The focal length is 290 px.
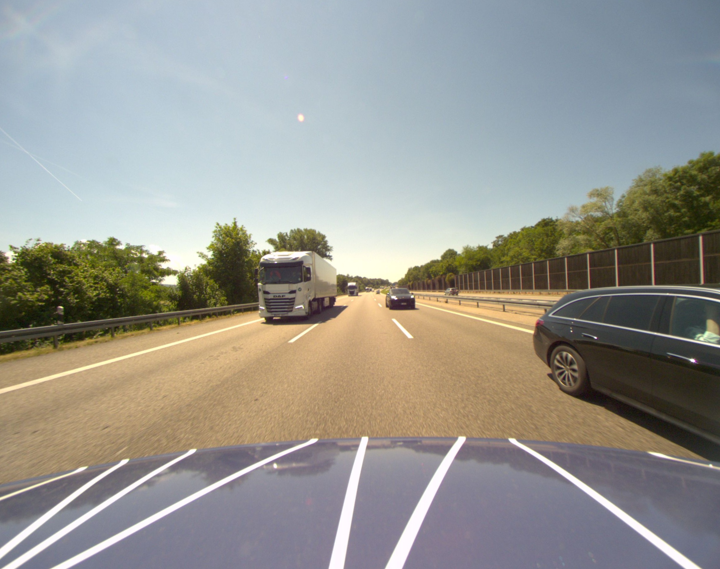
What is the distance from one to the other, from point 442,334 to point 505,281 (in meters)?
54.9

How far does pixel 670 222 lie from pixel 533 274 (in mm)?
16914

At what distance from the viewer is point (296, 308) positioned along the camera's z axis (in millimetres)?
14745

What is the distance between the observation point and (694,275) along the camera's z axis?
2406 centimetres

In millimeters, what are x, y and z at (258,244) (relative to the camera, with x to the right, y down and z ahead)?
(-10455, -4073, 29913)

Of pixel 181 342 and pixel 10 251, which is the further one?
pixel 10 251

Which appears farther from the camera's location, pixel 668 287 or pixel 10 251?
pixel 668 287

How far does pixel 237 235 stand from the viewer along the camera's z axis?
29.3 metres

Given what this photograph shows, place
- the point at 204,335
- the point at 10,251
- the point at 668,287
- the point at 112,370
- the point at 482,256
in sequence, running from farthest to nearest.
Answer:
the point at 482,256
the point at 668,287
the point at 10,251
the point at 204,335
the point at 112,370

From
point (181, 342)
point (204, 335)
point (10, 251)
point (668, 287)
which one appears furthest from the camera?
point (668, 287)

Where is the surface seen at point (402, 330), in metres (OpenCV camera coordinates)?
(1.65, 1.80, 11.00)

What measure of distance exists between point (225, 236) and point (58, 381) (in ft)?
77.7

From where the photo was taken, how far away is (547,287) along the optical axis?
44233 mm

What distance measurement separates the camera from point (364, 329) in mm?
11713

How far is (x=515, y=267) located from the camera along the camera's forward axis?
53.5 m

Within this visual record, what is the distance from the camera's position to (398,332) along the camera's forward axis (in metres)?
10.6

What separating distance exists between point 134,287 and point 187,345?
30.5ft

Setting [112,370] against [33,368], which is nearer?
[112,370]

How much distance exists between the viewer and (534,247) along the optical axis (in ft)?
233

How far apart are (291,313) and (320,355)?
771 cm

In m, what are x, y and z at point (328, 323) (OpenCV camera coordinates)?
(-1.62, 2.01, 14.72)

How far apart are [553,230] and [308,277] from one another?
61.8 metres

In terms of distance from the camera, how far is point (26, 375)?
657 centimetres
